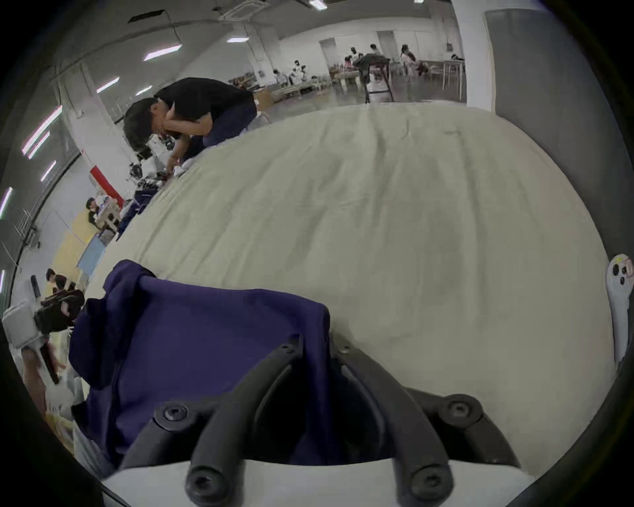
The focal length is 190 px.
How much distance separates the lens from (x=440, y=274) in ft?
0.402

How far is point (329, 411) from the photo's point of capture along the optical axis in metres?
0.073

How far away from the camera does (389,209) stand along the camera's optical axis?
173 mm

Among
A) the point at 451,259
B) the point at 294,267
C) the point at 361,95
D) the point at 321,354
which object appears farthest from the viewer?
the point at 361,95

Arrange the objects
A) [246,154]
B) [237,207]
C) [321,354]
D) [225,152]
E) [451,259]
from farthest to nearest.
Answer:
[225,152], [246,154], [237,207], [451,259], [321,354]

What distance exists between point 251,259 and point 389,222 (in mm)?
140

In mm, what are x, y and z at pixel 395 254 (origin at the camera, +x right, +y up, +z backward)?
(63, -1, -143)

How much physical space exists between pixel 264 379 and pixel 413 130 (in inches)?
15.62

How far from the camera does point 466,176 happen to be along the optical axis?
169 millimetres

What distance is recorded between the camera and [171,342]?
0.469 ft

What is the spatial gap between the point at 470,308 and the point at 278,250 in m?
0.173

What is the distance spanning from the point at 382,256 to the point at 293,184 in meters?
0.165

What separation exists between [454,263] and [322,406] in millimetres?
135

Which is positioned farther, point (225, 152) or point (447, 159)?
point (225, 152)

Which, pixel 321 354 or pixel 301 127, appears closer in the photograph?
pixel 321 354

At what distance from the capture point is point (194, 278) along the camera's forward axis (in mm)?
198

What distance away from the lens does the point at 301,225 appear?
19.3 cm

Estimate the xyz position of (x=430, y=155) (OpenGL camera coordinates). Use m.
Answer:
(0.158, 0.137, -0.208)

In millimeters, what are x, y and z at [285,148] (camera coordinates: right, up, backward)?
(-66, 217, -346)

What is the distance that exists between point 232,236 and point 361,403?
8.56 inches

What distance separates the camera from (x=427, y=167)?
0.640ft

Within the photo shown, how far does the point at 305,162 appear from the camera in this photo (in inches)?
10.89

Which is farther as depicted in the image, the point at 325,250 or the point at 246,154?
the point at 246,154
